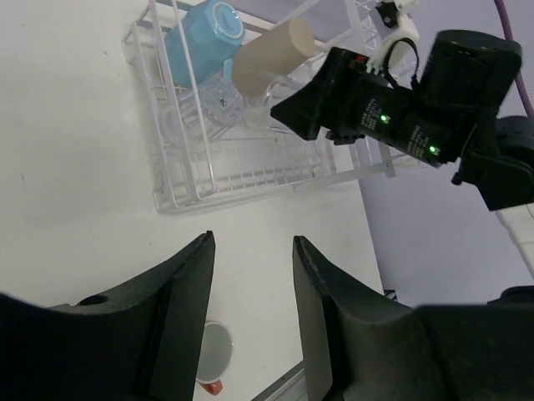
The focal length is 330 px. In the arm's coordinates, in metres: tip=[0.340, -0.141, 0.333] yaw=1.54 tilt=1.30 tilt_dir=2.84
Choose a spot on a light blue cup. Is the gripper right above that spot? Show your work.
Light blue cup: at (214, 29)
Where the gripper would land: (65, 277)
Offset right in the image ≈ 0.068 m
Offset up in the image ≈ 0.286 m
Image right, in the arm's axes = (cos(yaw), sin(yaw)) = (cos(1.54), sin(1.54)) = (0.031, 1.000)
Image up, in the arm's axes = (-sin(yaw), cos(yaw)) = (-1.000, 0.031)
Move = offset right × image right + offset up × image up = 0.068 × (0.031, 1.000) + 0.286 × (-1.000, 0.031) = (-0.284, 0.077) m
Target = tip + move = (0.340, -0.141) + (-0.284, 0.077) = (0.056, -0.064) m
Length of the move = √((-0.284)² + 0.077²) = 0.294 m
Lined up (within 0.02 m)? 0.294 ≥ 0.02, so no
